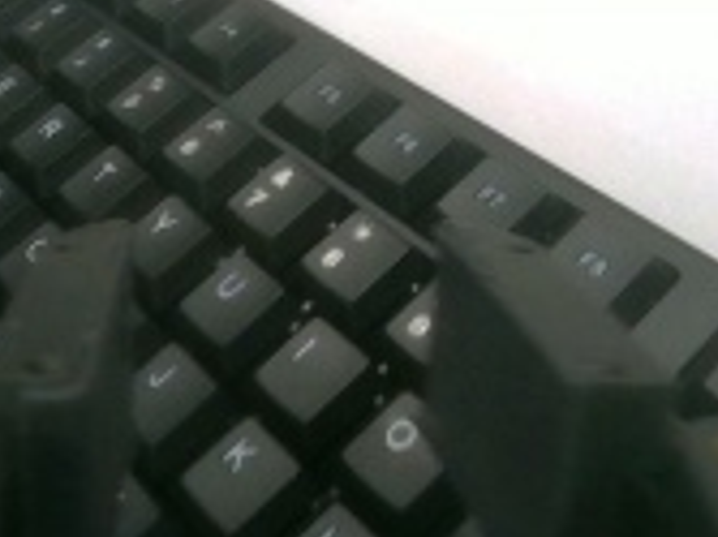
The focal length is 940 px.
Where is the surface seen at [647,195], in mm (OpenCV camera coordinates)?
(52, -14, 183)

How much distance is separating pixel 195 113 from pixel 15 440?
0.118 meters

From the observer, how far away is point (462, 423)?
96mm

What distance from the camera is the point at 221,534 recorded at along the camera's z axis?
0.434ft

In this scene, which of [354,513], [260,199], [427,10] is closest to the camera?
[354,513]

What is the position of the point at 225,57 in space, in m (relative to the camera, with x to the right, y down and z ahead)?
(-0.027, -0.042, 0.182)

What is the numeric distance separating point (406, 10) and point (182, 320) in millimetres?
101

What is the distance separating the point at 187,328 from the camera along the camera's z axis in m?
0.153

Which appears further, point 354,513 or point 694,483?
point 354,513

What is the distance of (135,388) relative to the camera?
0.146 m

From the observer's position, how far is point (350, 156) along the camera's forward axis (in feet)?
0.545

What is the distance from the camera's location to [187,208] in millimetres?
164

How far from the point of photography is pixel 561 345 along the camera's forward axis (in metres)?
0.079

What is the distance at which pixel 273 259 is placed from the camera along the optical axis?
0.158 metres

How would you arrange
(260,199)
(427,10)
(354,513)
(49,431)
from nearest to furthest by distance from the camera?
(49,431)
(354,513)
(260,199)
(427,10)

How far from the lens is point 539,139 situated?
19.3cm

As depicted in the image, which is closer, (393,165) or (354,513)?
(354,513)

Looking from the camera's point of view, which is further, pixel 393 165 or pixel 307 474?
pixel 393 165

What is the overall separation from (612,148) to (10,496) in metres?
0.147

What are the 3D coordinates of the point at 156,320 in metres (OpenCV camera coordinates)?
(-0.034, 0.009, 0.156)

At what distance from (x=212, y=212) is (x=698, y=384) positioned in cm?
8.2

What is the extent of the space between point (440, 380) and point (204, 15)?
12.0 centimetres

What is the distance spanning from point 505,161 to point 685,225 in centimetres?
3.8
